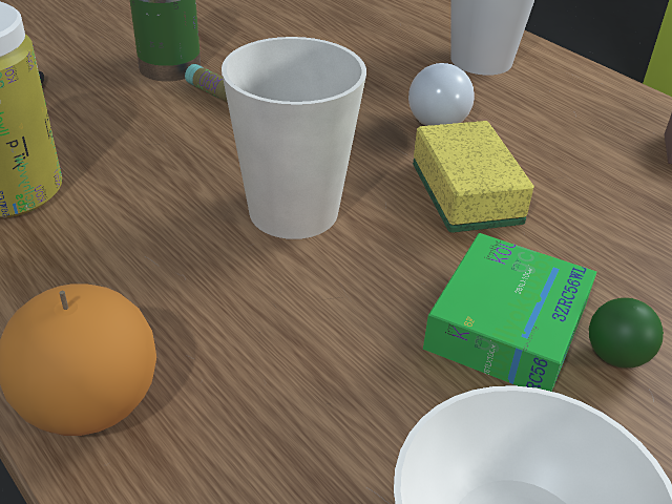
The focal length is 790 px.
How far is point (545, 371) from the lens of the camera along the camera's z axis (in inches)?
16.75

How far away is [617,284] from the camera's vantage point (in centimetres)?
51.2

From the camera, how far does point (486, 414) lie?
0.389m

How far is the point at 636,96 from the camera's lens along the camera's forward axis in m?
0.708

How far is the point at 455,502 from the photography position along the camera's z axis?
378 millimetres

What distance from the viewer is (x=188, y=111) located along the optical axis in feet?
2.159

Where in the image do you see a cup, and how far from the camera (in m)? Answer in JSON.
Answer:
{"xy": [293, 135], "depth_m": 0.471}

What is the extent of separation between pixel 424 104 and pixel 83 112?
0.914 feet

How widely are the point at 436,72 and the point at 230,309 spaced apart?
26.4 cm

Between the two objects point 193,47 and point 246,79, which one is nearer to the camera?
point 246,79

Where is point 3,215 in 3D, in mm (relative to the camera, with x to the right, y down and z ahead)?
(-223, -24, 532)

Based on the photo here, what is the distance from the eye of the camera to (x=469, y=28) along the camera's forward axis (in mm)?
701

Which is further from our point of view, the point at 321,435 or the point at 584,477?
the point at 321,435

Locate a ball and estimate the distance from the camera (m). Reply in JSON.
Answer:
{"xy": [626, 333], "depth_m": 0.431}

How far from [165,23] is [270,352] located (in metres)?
0.341

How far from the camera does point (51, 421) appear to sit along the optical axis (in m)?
0.372

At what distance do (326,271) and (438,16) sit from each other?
42.3 cm

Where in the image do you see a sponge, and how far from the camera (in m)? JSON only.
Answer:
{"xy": [471, 176], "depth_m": 0.539}

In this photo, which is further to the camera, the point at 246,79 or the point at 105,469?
the point at 246,79

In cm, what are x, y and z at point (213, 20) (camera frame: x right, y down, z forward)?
(-12.3, -23.3, 79.7)
